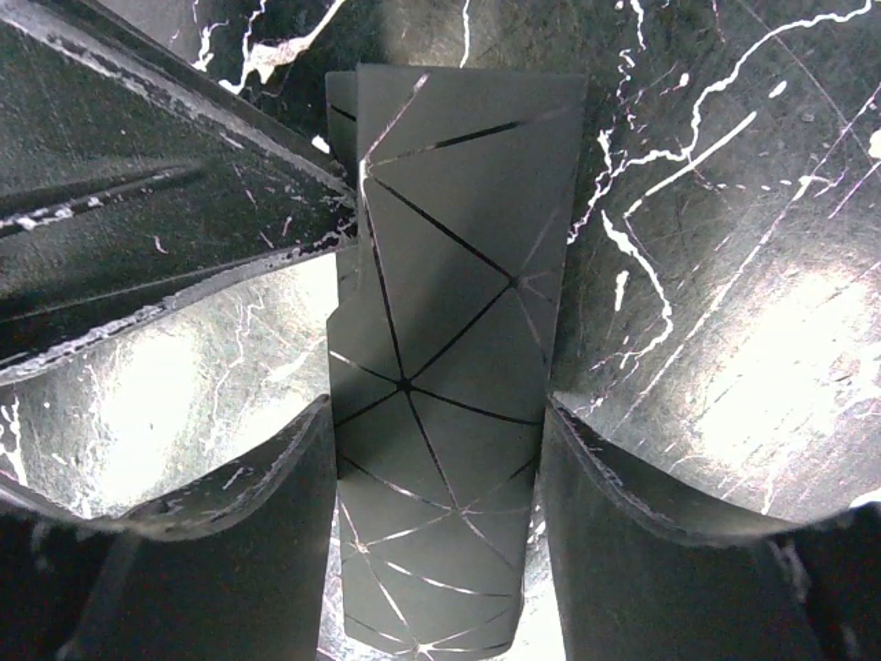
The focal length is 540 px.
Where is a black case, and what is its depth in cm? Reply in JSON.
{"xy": [454, 233], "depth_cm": 11.2}
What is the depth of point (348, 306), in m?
0.124
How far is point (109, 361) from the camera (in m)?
0.197
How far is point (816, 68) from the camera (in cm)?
11.7
